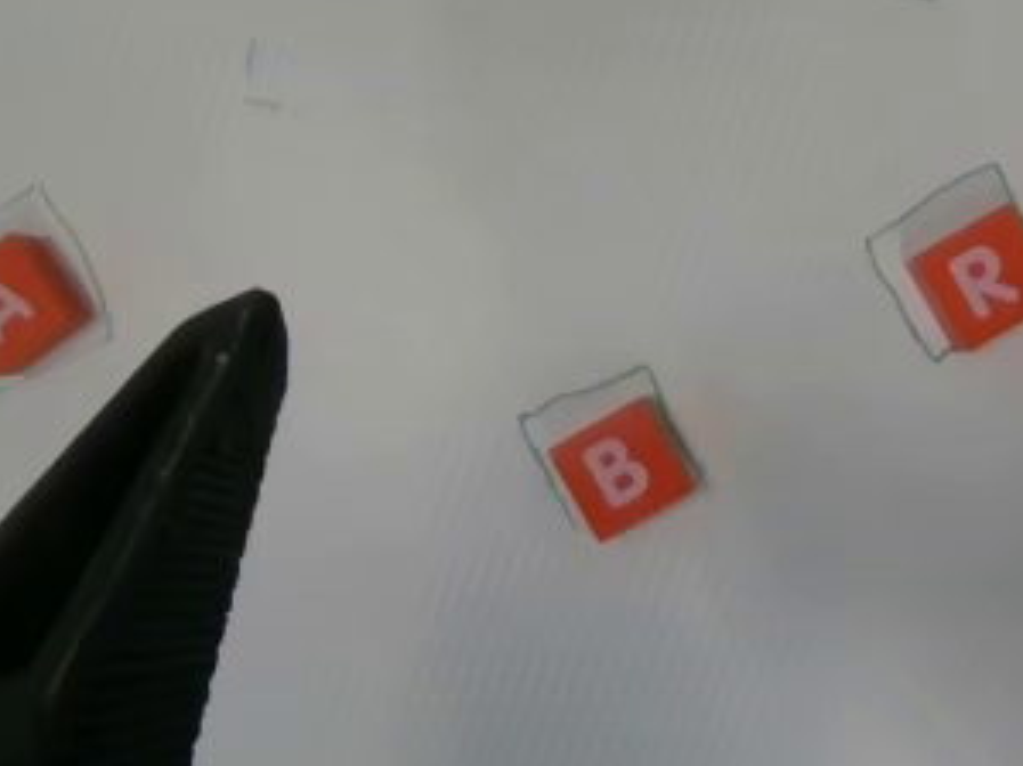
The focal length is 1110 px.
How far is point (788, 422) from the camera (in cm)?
31.0
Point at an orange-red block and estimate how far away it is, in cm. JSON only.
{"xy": [620, 466], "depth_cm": 29.9}
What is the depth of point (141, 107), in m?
0.319
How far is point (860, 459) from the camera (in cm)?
30.9
